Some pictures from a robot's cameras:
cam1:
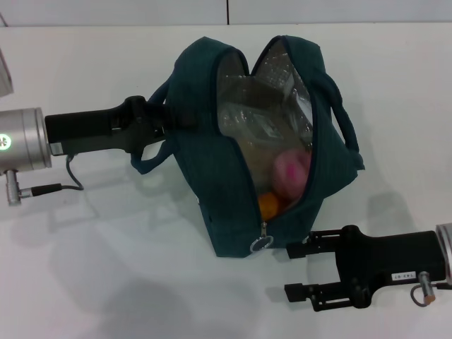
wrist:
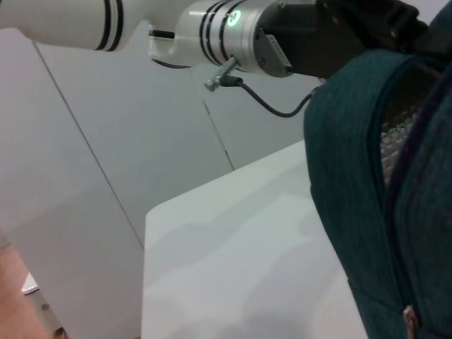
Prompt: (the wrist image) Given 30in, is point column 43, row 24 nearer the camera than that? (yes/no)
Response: yes

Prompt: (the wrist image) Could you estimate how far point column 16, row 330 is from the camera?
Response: 79.7in

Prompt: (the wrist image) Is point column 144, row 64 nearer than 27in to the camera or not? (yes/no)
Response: no

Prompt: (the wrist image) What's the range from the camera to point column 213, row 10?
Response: 15.5in

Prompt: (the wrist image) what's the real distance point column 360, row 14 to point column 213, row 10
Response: 6.2in

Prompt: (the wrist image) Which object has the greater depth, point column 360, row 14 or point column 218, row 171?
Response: point column 218, row 171

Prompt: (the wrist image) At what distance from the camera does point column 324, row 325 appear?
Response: 14.0in

